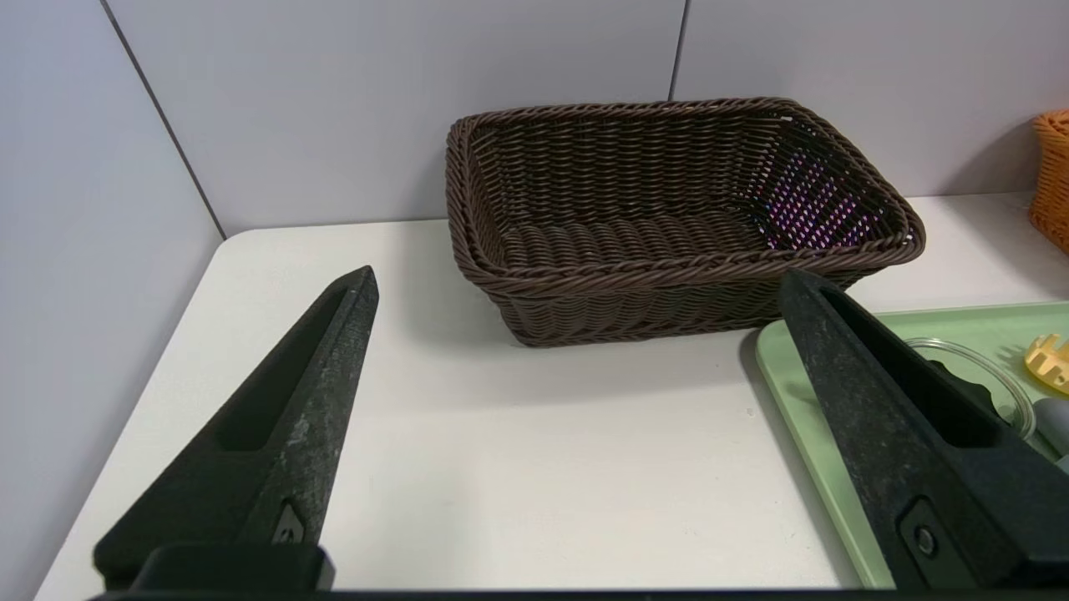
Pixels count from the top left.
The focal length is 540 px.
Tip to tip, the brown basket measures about 299 millimetres.
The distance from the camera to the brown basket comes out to 487 millimetres.
